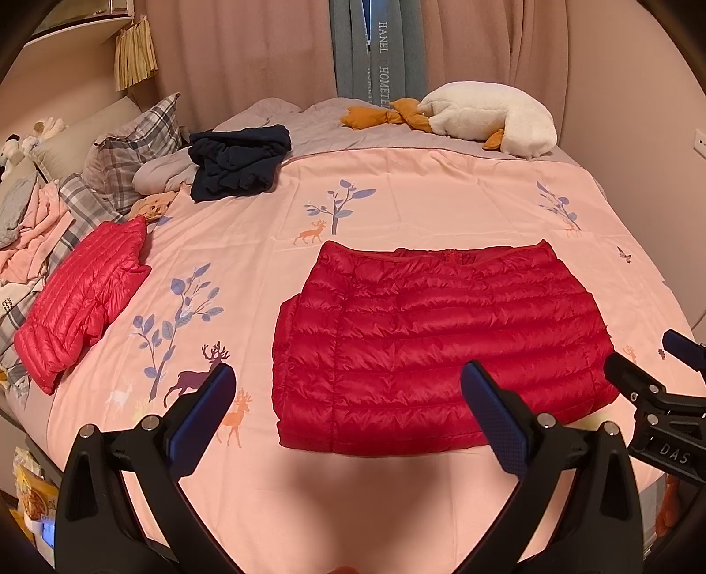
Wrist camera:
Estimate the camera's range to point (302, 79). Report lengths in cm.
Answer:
106.7 cm.
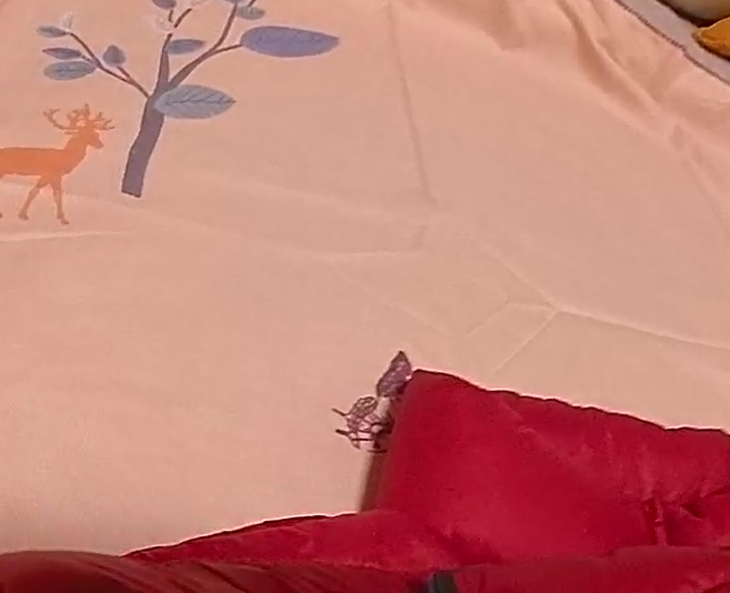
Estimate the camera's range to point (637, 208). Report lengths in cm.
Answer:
40.8 cm.
